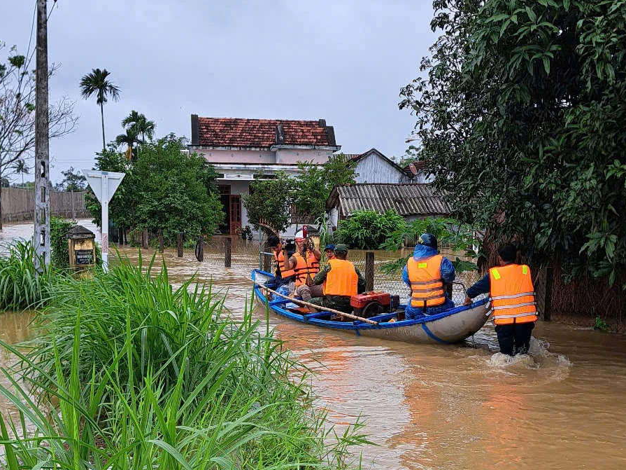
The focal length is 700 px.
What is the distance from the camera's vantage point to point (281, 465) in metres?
3.36

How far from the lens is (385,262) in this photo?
22523 millimetres

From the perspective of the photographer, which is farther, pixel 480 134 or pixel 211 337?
pixel 480 134

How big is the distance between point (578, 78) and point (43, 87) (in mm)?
8894

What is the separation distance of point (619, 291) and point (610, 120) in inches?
176

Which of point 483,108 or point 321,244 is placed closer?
point 483,108

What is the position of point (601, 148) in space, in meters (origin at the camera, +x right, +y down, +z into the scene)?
(3.02, -0.90, 7.32)

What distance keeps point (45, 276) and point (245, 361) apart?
665 cm

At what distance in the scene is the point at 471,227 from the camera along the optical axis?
11.2 m

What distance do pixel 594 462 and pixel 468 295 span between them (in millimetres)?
3700

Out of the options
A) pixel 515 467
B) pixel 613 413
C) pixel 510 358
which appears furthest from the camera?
pixel 510 358

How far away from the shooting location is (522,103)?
9133 mm

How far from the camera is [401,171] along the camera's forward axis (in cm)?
3749

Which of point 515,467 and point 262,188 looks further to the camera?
point 262,188

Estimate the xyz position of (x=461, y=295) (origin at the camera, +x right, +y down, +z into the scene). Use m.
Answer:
(3.27, 1.32, 15.35)

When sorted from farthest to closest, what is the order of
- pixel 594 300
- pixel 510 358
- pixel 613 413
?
pixel 594 300 > pixel 510 358 > pixel 613 413

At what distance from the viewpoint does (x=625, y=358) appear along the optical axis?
30.4 ft

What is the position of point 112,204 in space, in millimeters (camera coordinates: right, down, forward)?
(-8053, -1210, 27913)

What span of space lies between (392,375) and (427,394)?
35.9 inches

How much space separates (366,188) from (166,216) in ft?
26.4

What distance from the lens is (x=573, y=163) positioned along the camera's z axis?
8059mm

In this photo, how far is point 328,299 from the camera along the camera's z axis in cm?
1148

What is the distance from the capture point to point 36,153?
12118 mm
